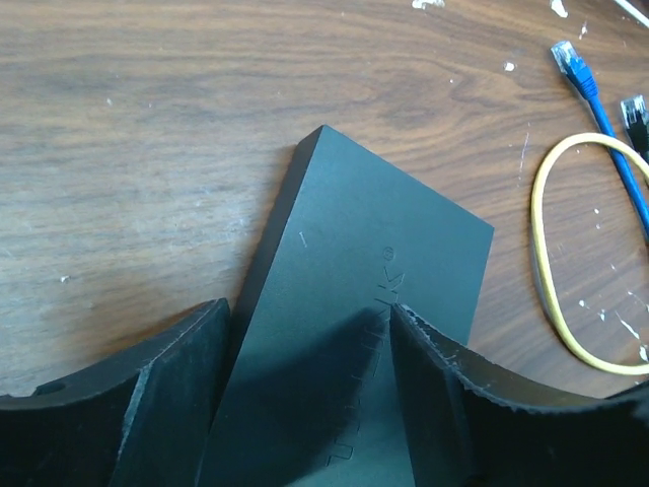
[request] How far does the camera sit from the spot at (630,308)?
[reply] ~28.8 centimeters
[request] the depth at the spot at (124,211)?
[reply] ~13.9 centimeters
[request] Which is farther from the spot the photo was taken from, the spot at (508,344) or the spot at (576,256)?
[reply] the spot at (576,256)
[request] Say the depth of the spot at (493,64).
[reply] ~23.6 centimeters
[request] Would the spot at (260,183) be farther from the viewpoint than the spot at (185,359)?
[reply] yes
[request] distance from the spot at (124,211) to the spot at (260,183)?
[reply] ~5.2 centimeters
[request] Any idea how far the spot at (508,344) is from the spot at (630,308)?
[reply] ~13.5 centimeters
